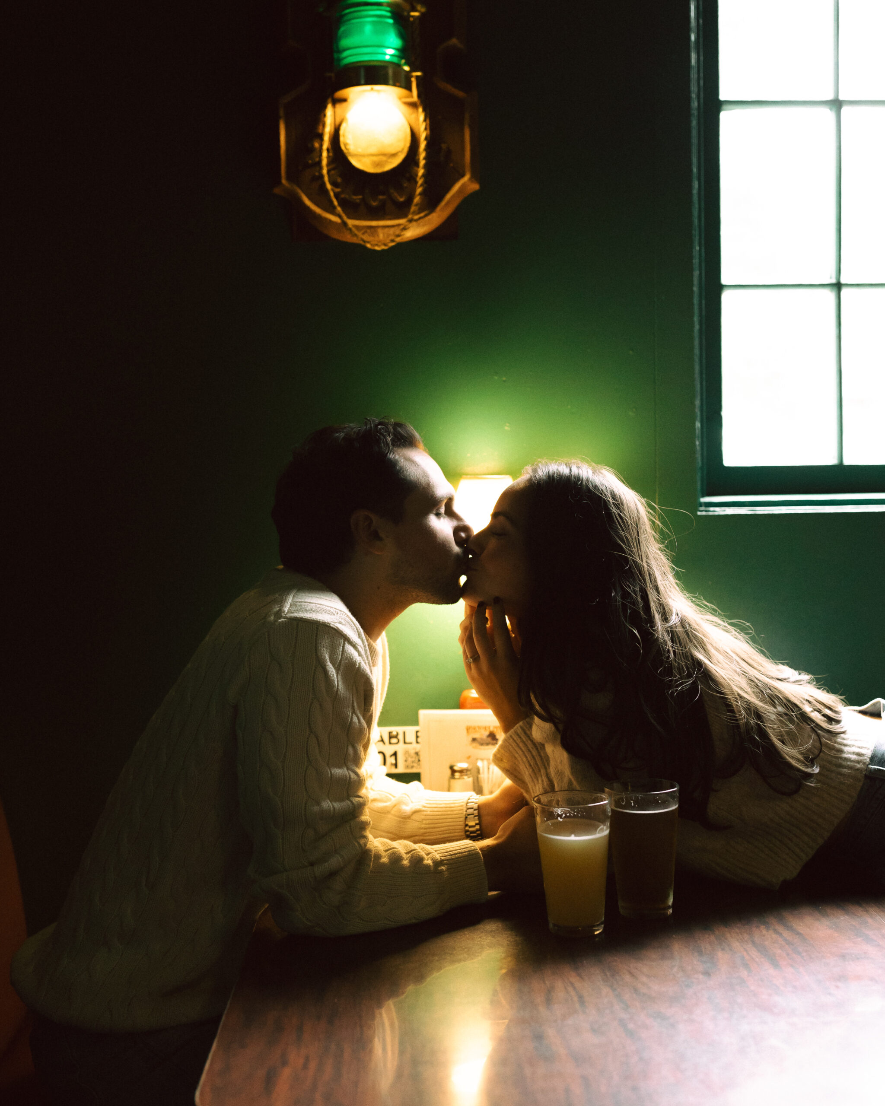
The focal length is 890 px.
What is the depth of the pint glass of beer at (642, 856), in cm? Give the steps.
Edges: (641, 779), (654, 918)
Physical span ≈ 17.1 cm
Span in pixels = √((654 - 641)² + (918 - 779)²) = 140 px
Depth = focal length × physical span / span in pixels = 890 × 17.1 / 140 = 108.7 cm
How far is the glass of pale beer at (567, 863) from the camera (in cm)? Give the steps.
Edges: (571, 790), (571, 936)
Physical span ≈ 17.2 cm
Span in pixels = 936 - 790 = 146 px
Depth = focal length × physical span / span in pixels = 890 × 17.2 / 146 = 104.8 cm
